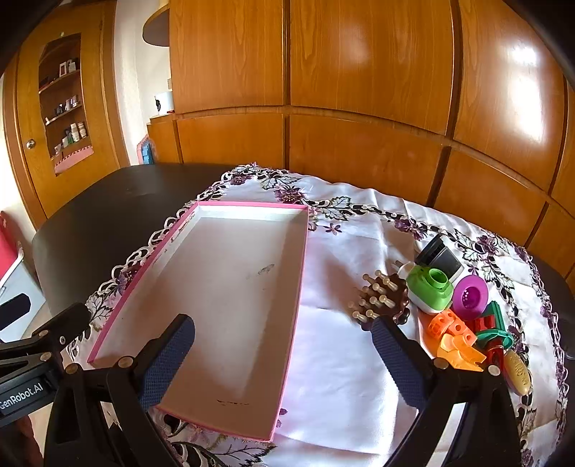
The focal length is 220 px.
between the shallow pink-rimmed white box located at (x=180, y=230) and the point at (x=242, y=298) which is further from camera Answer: the shallow pink-rimmed white box located at (x=180, y=230)
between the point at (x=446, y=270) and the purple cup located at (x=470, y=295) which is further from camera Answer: the point at (x=446, y=270)
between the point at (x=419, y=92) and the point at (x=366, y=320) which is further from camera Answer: the point at (x=419, y=92)
